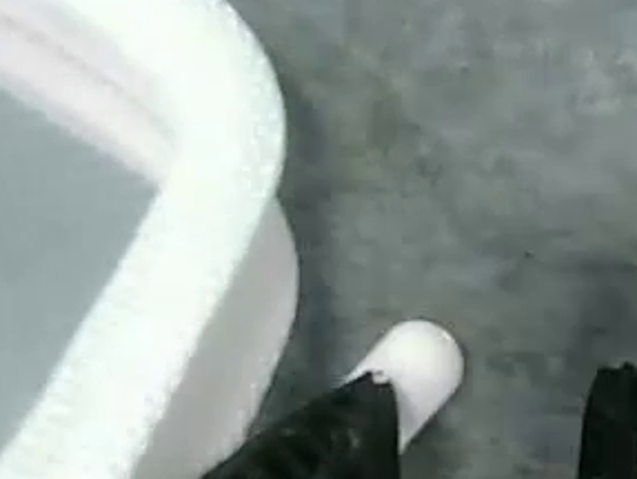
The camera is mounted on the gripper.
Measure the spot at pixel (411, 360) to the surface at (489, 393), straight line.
1.2cm
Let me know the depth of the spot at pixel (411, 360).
12.6cm
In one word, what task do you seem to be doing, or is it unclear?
Unclear
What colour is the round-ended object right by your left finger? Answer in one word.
White
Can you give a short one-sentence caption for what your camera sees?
Two dark gripper fingers over a mottled grey surface, near a pale round-ended object and a thick-rimmed white container.
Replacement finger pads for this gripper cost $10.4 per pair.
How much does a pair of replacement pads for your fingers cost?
$10.4 per pair
